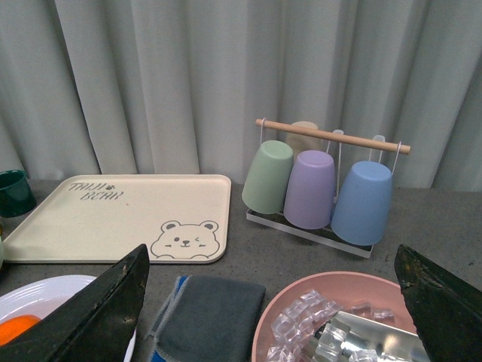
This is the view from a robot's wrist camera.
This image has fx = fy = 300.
Depth-wise, along the approach, the orange lies in front of the fingers by 14.4 cm.
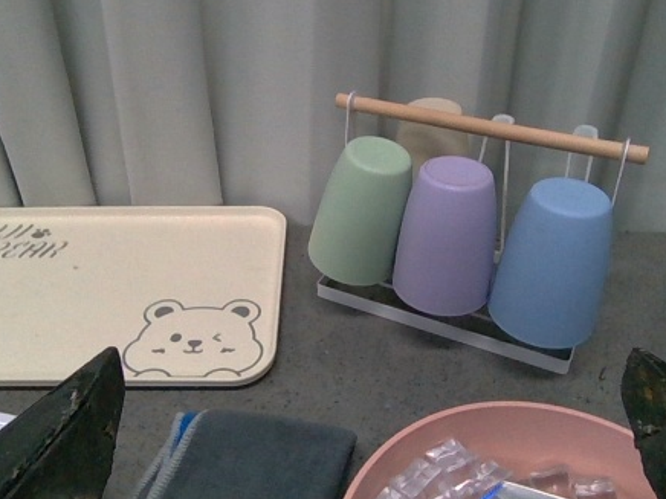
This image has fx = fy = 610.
Depth-wise, along the approach, the cup rack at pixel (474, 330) lies in front of the fingers by 32.4 cm.
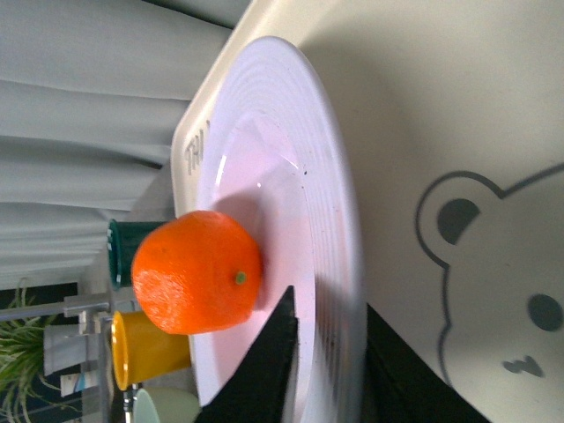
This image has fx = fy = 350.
Depth-wise, along the approach, the plate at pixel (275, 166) lies in front of the fingers by 10.5 cm.
